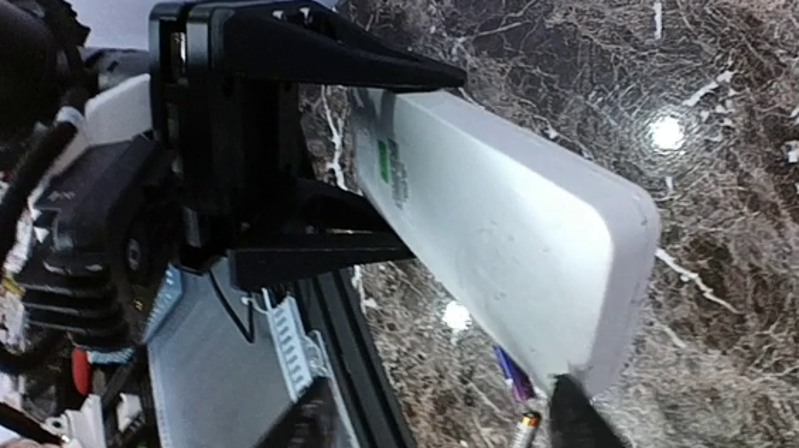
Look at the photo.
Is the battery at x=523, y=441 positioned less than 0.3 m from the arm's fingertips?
Yep
